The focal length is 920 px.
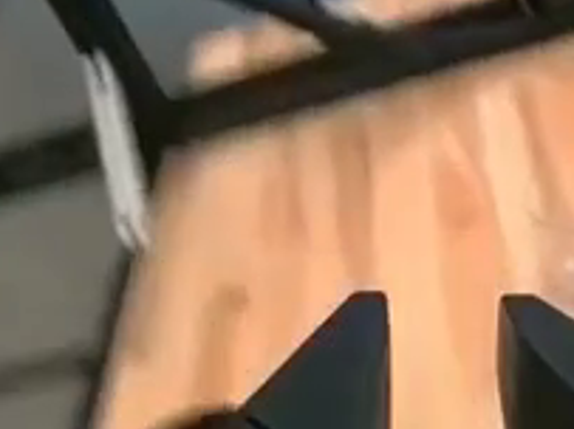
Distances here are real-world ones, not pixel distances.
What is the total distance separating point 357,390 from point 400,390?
0.465 metres

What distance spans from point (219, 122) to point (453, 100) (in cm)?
21.4

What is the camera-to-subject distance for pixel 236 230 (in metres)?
0.709

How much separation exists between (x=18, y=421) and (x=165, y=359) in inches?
4.29

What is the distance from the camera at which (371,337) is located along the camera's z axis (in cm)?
9.2

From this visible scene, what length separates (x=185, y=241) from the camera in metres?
0.722

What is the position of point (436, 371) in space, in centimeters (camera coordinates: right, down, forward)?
(8.8, 9.1, 53.3)

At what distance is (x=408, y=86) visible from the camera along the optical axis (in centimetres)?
76.2

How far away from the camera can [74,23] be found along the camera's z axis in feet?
2.450

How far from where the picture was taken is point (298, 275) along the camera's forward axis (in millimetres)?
642

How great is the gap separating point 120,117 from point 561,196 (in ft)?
1.205

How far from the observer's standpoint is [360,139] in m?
0.731

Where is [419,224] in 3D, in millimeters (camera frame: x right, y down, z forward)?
(93, 6, 629)

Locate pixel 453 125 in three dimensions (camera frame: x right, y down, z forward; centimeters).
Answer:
(12.9, -6.9, 69.7)

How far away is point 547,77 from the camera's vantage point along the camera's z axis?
2.277 ft

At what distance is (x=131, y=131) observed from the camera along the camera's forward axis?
0.788 m

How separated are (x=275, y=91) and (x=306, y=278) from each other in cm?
23.1

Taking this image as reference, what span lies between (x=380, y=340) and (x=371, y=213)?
570mm
